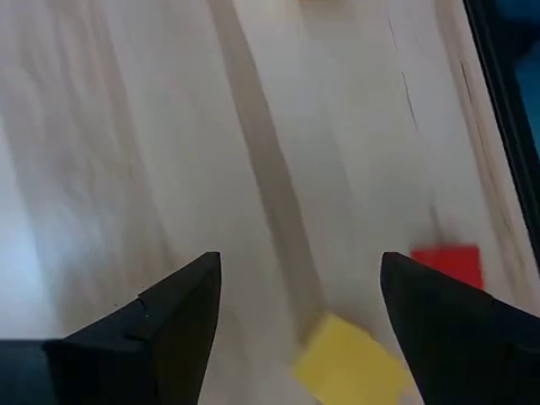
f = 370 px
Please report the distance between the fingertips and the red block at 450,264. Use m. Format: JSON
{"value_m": 0.100}
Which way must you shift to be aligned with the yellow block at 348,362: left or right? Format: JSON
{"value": "right"}
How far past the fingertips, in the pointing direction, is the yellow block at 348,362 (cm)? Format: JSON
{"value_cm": 0.7}
